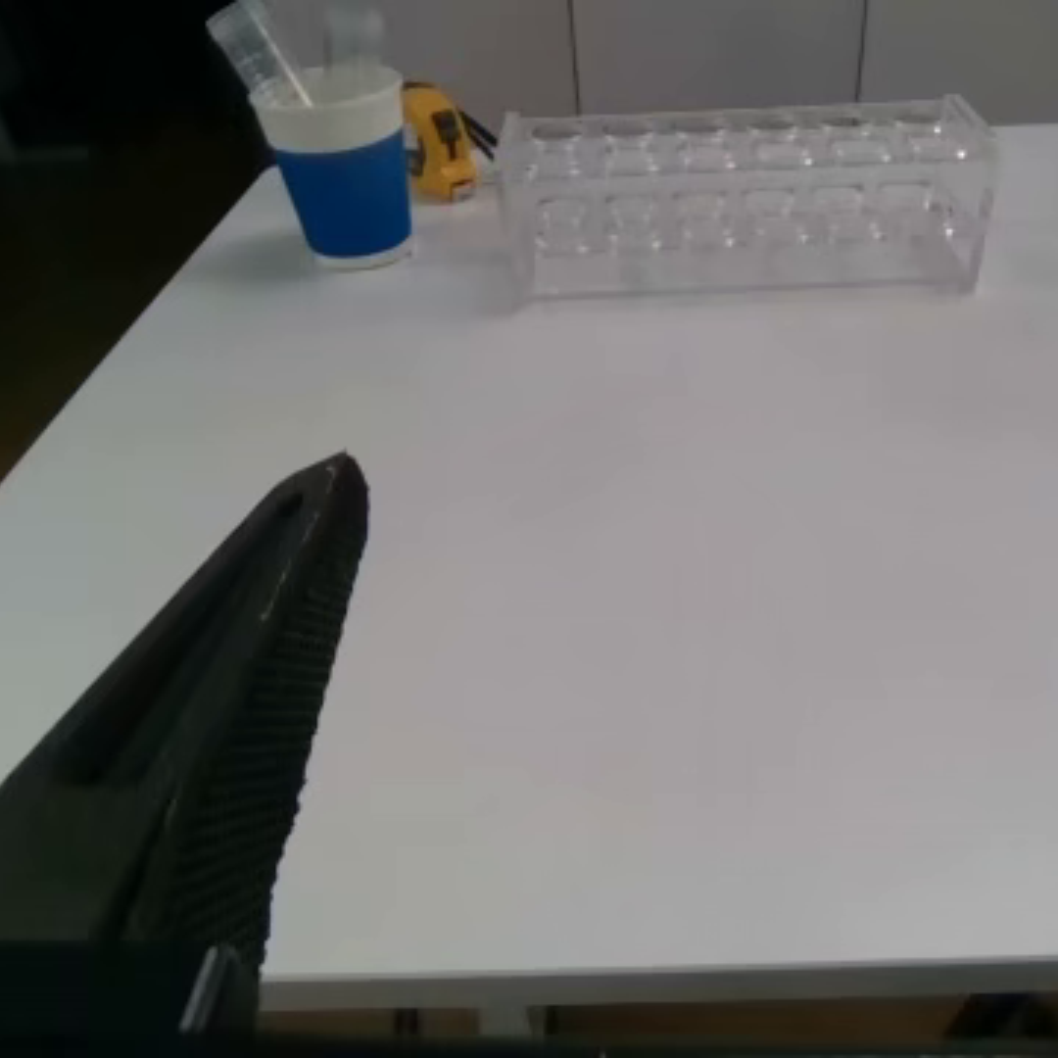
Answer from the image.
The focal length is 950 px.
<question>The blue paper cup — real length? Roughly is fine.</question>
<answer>10 cm</answer>
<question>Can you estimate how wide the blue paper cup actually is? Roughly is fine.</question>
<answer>6 cm</answer>
